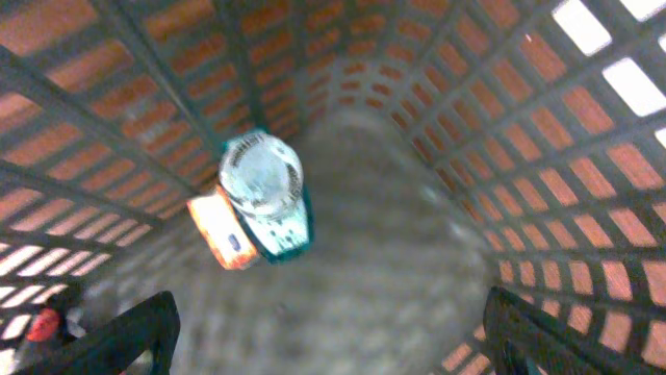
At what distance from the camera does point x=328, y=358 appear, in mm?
281 mm
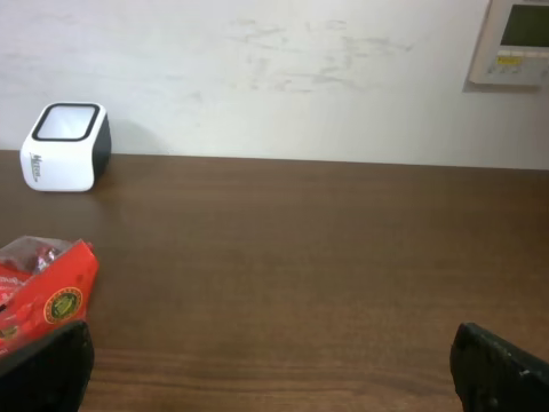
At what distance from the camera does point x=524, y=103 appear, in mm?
590 mm
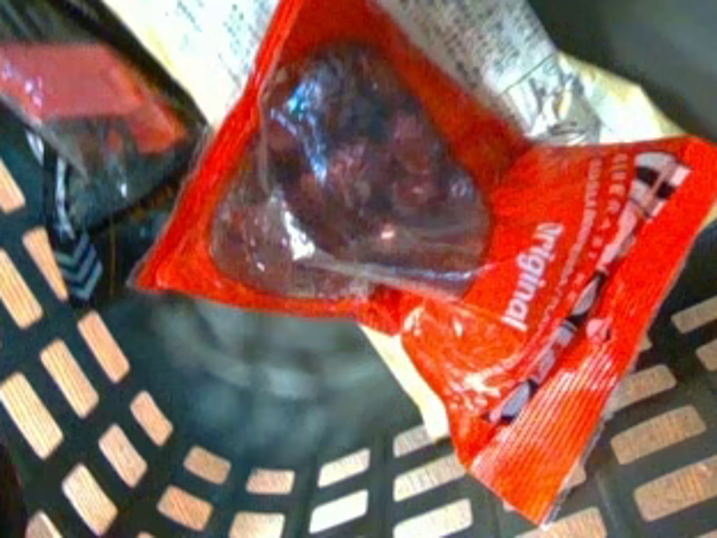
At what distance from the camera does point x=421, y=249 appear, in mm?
196 mm
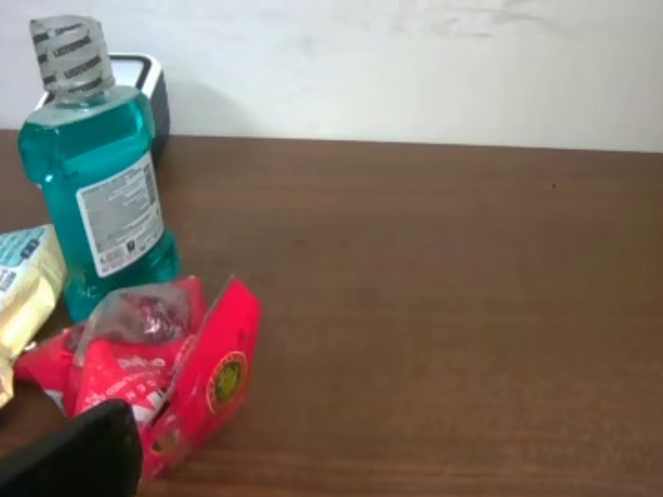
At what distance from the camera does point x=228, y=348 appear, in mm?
278 mm
